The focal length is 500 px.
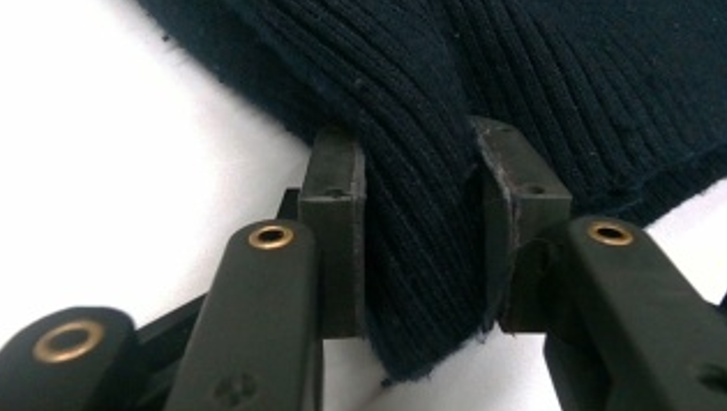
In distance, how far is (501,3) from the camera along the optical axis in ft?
0.387

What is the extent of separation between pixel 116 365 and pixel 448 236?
0.061 metres

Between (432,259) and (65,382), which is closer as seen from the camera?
(65,382)

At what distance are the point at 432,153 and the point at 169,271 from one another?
5.9 centimetres

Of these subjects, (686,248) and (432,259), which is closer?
(432,259)

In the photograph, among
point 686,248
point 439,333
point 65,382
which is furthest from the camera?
point 686,248

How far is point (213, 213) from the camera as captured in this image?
0.367ft

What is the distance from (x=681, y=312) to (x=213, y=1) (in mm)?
106

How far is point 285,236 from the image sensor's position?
0.252 ft

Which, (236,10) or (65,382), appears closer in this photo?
(65,382)

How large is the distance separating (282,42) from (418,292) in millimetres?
59

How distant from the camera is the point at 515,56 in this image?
0.114m

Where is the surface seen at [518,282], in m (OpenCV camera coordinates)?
(0.026, 0.013, 0.085)

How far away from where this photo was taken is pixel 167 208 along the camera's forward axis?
0.111 m

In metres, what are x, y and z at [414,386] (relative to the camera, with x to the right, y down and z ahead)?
(0.010, 0.037, 0.102)

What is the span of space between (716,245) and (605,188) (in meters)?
0.043

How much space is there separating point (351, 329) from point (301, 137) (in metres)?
0.047

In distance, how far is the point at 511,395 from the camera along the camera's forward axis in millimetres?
104

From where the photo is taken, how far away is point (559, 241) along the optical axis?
7.7 centimetres

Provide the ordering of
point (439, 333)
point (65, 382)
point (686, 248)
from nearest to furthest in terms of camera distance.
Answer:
point (65, 382) < point (439, 333) < point (686, 248)

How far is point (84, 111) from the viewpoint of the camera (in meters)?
0.118

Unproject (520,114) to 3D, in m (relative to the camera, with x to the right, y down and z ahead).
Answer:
(0.037, -0.021, 0.115)

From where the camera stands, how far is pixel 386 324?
9.6cm
